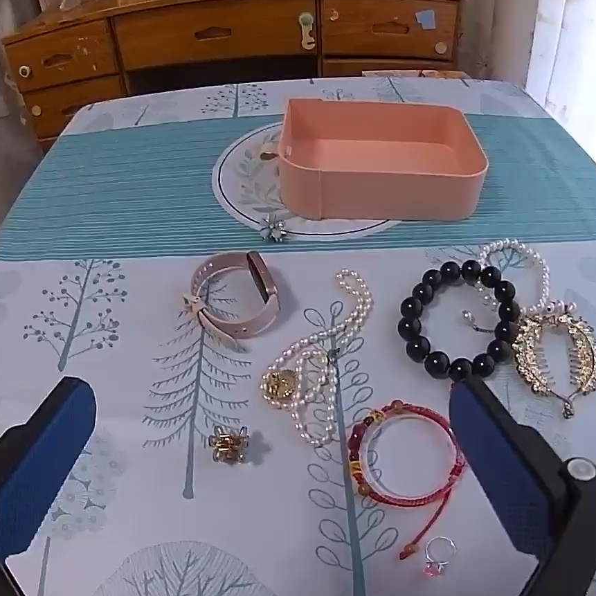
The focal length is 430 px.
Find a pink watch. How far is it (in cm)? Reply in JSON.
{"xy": [251, 261], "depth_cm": 29.5}
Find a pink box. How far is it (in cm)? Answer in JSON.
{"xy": [351, 158], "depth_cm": 41.1}
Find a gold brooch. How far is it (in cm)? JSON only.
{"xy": [586, 367], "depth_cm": 22.2}
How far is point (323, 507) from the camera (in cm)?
19.2
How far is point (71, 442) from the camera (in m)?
0.09
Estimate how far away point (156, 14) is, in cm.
87.4
